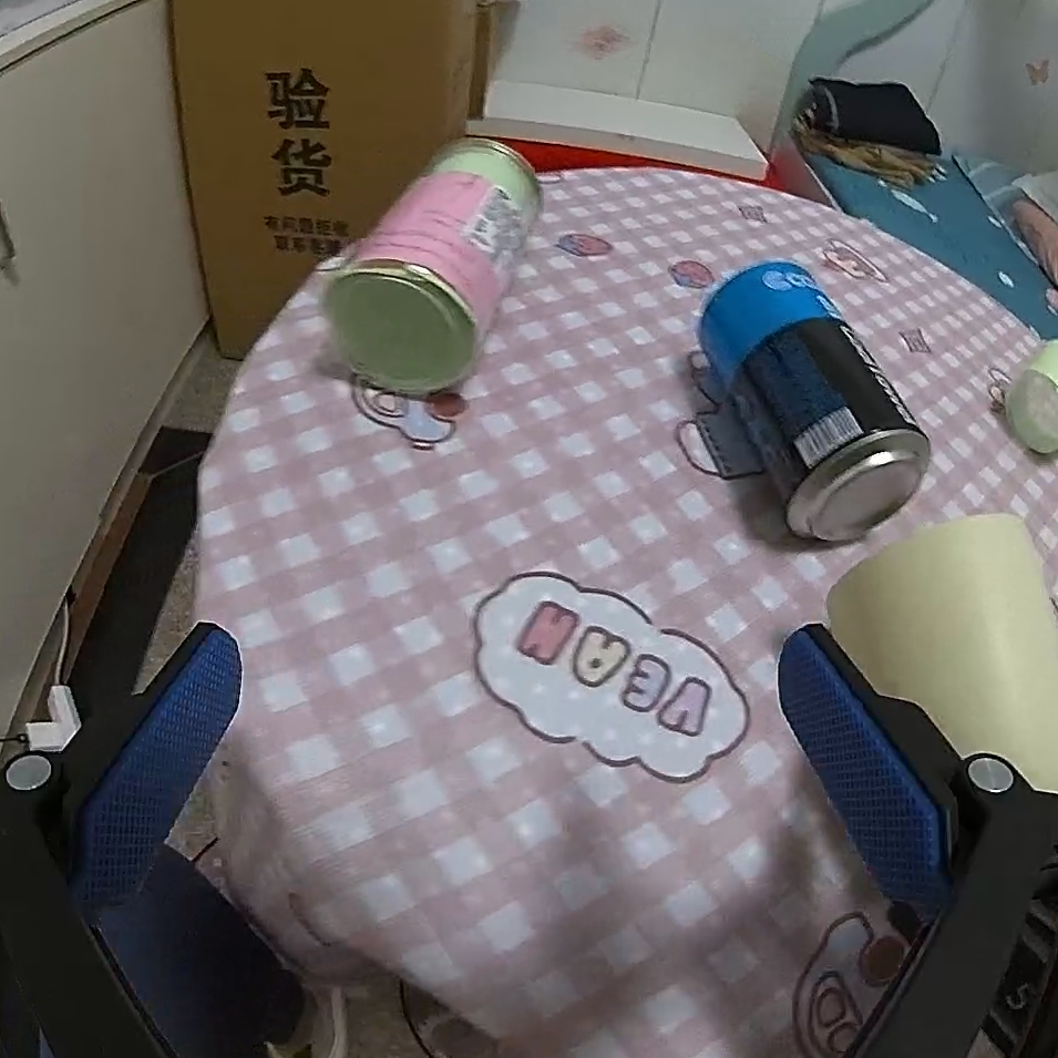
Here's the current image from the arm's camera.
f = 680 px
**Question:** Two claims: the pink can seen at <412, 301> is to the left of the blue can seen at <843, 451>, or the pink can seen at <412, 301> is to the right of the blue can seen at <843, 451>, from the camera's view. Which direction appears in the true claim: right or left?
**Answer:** Left.

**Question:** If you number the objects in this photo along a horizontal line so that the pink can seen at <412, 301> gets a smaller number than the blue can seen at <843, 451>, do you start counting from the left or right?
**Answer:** Left.

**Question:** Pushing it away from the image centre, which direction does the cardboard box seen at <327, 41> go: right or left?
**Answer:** Left.

